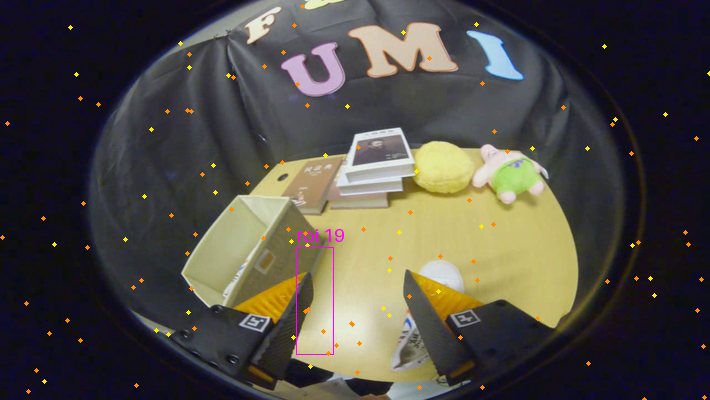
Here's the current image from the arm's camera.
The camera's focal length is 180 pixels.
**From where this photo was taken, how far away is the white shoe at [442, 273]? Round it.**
About 25 cm

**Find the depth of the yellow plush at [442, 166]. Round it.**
About 37 cm

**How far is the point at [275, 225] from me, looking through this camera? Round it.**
About 26 cm

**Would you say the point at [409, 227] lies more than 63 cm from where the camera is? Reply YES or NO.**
NO

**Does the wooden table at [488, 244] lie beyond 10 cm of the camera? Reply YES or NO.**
YES

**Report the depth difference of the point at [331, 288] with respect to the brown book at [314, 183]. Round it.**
About -23 cm

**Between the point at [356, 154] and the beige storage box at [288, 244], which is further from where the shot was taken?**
The point at [356, 154]

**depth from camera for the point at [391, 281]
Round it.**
About 29 cm

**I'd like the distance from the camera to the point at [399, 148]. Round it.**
About 44 cm

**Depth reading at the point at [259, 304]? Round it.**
About 8 cm

